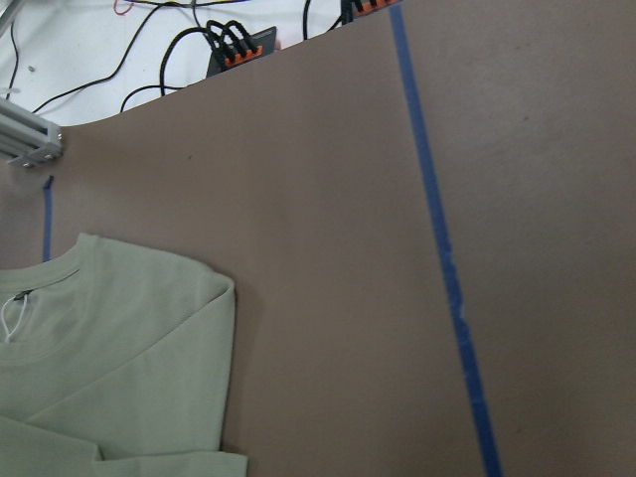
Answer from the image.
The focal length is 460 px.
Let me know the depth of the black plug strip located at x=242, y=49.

Approximately 52.8 cm.

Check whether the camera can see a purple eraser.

No.

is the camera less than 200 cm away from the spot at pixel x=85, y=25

Yes.

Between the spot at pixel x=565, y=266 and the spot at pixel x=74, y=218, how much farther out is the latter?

Approximately 17.9 cm.

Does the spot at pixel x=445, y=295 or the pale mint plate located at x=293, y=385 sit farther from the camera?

No pale mint plate in view.

